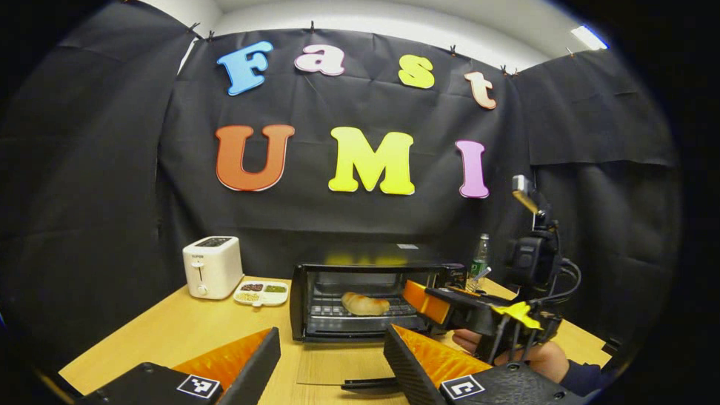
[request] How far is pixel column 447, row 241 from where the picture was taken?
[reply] About 0.923 m.
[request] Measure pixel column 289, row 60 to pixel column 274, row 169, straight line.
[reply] About 0.609 m.
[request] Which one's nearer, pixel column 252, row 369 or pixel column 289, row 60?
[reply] Pixel column 252, row 369.
